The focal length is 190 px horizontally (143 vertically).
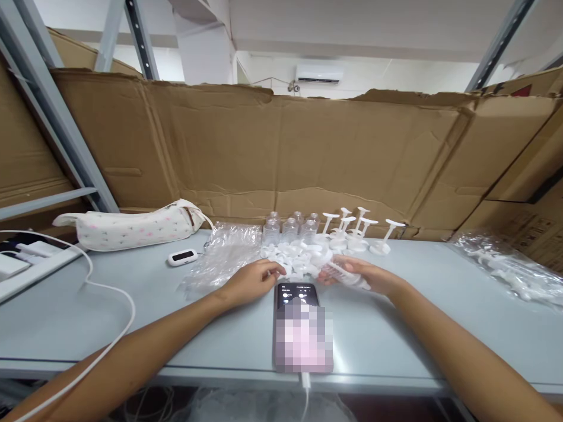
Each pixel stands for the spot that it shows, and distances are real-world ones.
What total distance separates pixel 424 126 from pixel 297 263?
1.680 ft

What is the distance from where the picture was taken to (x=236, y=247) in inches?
18.49

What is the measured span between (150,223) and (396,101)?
0.660m

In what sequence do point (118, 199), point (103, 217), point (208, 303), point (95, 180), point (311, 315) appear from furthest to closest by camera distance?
point (118, 199) → point (95, 180) → point (103, 217) → point (311, 315) → point (208, 303)

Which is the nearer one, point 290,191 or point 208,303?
point 208,303

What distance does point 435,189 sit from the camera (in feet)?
1.728

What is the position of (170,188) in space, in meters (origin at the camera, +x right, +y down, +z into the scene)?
(-0.324, -0.087, 0.535)

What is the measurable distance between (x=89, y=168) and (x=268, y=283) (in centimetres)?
56.4

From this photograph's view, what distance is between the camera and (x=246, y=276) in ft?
1.013

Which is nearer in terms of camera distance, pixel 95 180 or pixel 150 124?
pixel 150 124

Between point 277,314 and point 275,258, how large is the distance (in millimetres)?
167

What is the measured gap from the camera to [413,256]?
592 mm

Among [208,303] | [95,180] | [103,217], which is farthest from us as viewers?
[95,180]

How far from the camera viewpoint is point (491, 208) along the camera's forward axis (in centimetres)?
54.6

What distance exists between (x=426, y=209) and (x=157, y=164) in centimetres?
76.6

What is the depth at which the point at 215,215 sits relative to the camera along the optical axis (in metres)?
0.576

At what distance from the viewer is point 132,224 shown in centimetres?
42.2

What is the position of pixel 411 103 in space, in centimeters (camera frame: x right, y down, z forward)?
(28.0, -30.7, 41.6)

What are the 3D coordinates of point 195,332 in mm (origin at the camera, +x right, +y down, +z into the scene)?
(-121, 228, 260)

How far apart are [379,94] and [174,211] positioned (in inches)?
22.70

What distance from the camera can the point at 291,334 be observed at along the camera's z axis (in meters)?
0.296

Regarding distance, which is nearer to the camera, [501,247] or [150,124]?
[150,124]

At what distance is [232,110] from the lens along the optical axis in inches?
16.48
